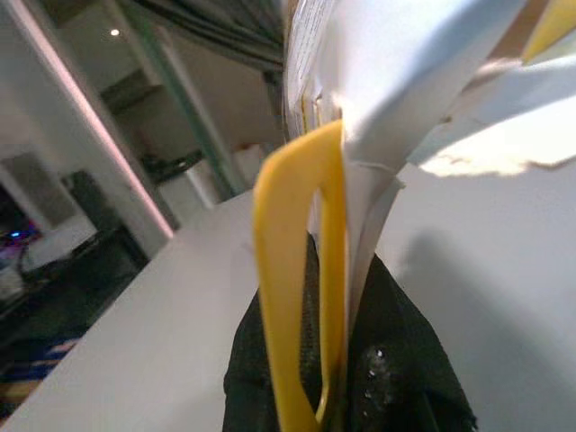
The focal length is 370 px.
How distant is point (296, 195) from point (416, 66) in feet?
0.084

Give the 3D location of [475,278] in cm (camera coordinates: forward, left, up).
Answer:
(25.9, -13.3, -4.5)

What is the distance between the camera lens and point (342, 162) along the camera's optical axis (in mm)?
62

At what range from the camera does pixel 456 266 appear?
280 mm

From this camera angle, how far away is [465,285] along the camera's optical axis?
0.845 ft

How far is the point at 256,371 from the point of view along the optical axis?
0.062m

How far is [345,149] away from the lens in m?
0.061

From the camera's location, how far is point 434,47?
5.0 cm

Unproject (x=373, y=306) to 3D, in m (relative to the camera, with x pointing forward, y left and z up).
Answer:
(0.069, -0.016, -0.017)

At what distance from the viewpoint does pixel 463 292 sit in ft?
0.827

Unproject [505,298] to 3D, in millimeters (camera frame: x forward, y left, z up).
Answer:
(232, -138, -53)

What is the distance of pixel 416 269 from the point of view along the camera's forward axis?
299 mm

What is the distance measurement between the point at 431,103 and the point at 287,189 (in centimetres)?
2.5

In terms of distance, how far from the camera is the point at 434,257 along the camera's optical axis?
30.3 cm
